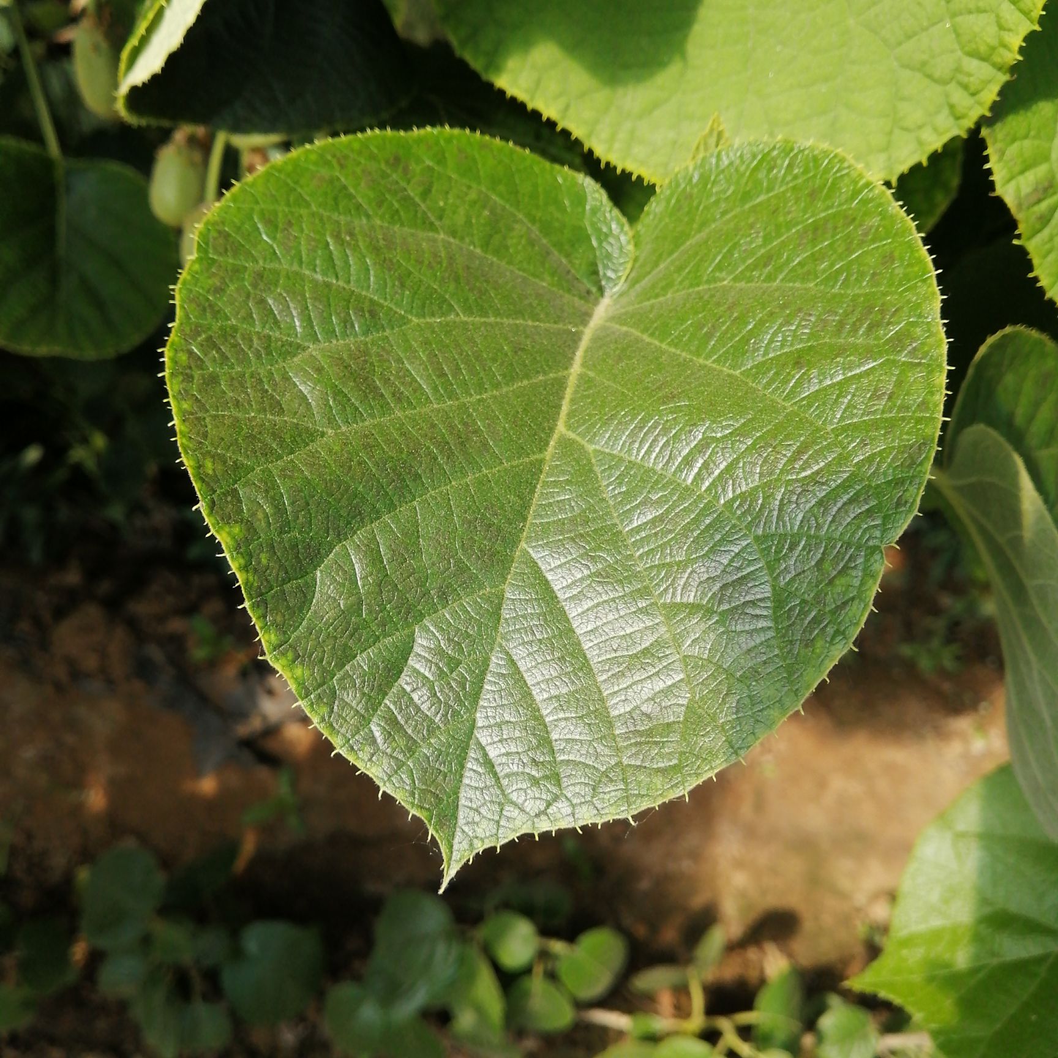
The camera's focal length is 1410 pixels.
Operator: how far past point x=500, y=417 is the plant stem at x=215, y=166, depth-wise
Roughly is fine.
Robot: Estimated 9 cm.
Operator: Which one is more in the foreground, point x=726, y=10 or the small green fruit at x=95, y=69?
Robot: Point x=726, y=10 is in front.
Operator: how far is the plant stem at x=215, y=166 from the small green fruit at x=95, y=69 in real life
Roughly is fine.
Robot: About 4 cm.
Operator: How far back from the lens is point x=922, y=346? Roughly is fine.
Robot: Its depth is about 28 cm.
